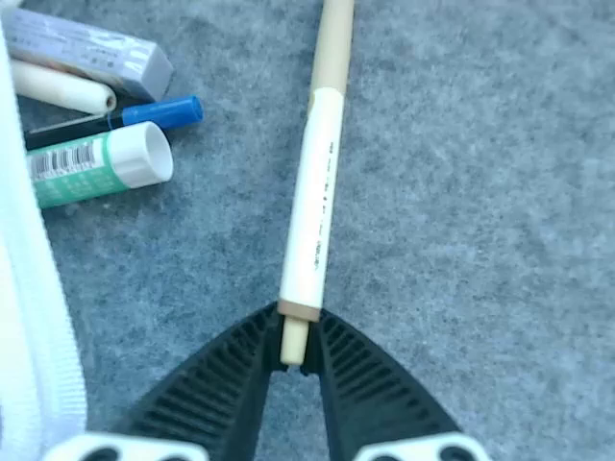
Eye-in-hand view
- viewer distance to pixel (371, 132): 14.8 cm.
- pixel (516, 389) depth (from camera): 13.3 cm.
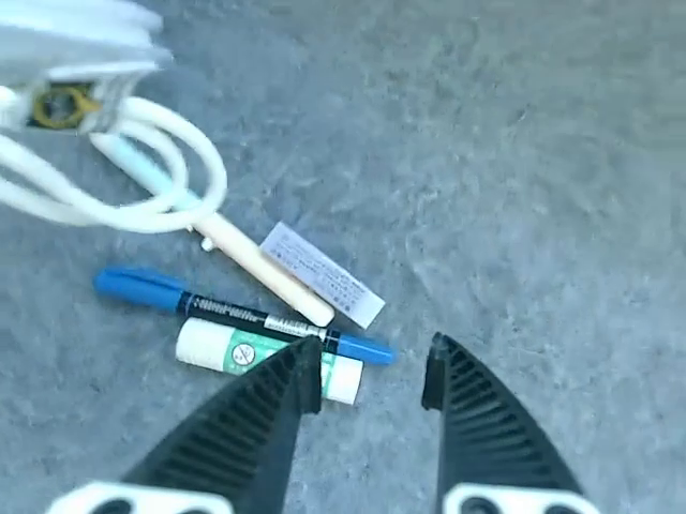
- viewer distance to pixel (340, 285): 22.1 cm.
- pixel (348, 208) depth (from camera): 23.2 cm.
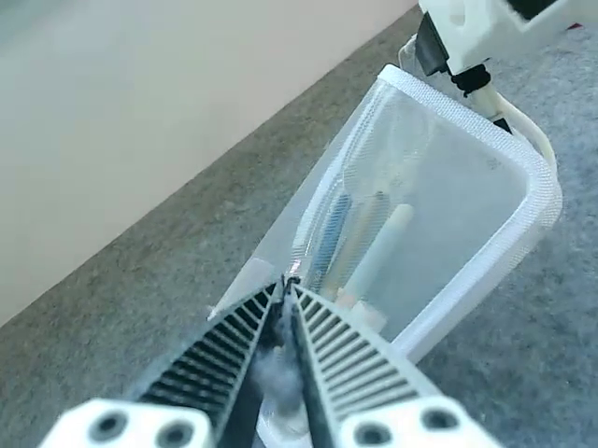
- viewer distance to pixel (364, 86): 46.8 cm.
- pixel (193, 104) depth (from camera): 44.4 cm.
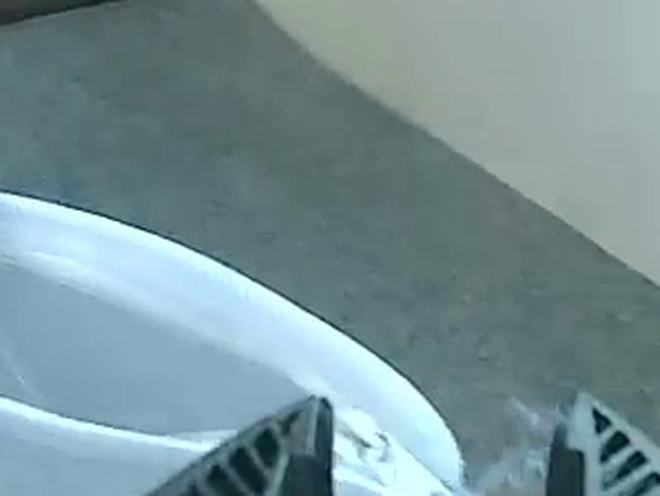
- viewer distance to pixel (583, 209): 52.5 cm.
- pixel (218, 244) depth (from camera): 47.6 cm.
